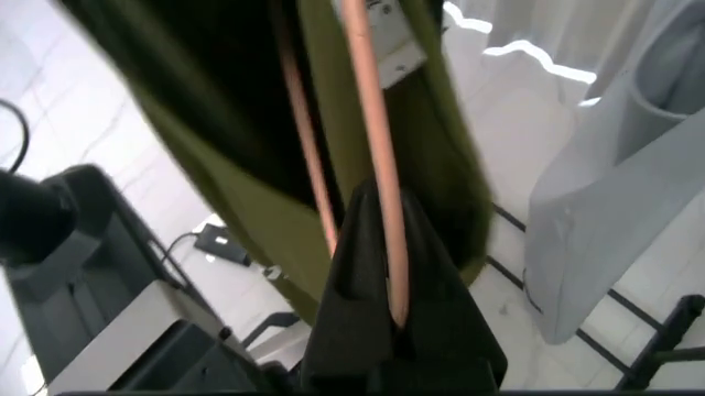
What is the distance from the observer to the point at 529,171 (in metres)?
1.147

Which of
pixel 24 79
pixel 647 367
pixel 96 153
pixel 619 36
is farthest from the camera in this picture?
pixel 24 79

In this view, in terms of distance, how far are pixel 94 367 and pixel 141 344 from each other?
51mm

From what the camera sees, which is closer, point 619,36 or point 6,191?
point 6,191

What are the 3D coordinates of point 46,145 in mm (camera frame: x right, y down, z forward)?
(-1394, -236, 1575)

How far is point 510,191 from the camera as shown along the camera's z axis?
1126 mm

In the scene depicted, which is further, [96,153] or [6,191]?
[96,153]

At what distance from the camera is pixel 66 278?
359mm

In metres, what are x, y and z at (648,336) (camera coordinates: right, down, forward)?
(0.740, 0.348, 0.872)

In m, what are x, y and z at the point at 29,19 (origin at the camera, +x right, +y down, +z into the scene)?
(-1.916, -1.057, 2.046)

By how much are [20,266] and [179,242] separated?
3.019 ft

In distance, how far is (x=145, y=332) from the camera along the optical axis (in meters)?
0.317

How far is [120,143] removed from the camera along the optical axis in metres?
1.488

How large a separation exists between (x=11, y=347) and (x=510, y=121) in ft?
6.202

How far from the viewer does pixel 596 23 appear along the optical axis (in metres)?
1.101

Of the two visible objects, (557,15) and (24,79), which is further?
(24,79)

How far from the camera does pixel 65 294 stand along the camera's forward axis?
1.162 ft

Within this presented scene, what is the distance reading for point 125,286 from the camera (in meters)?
0.346

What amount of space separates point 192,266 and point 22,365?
633 mm

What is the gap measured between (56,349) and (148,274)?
0.112 m

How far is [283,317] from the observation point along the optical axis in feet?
2.785

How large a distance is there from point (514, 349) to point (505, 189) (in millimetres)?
479

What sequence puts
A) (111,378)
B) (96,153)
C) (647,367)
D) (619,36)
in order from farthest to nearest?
(96,153) → (619,36) → (647,367) → (111,378)
